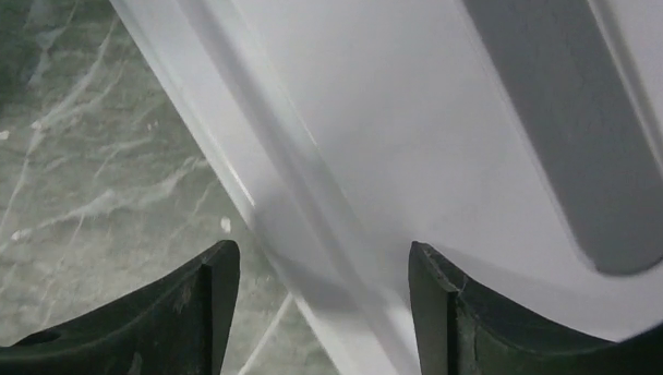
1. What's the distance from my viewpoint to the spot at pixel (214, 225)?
7 in.
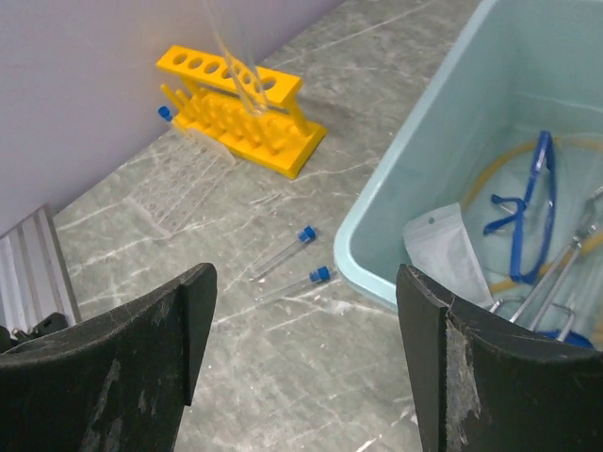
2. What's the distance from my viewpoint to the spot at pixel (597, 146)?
15 in.
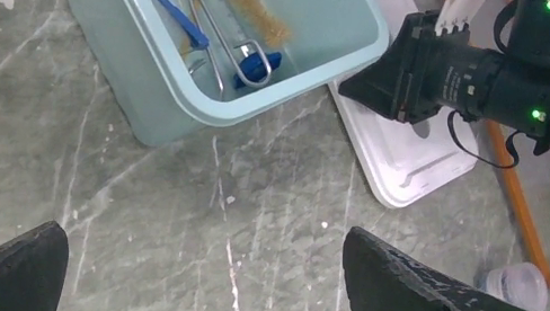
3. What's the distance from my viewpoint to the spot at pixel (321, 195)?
21 in.
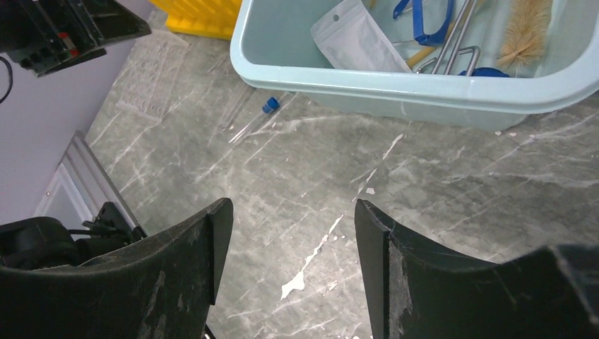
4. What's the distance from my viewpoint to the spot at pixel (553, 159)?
9 in.
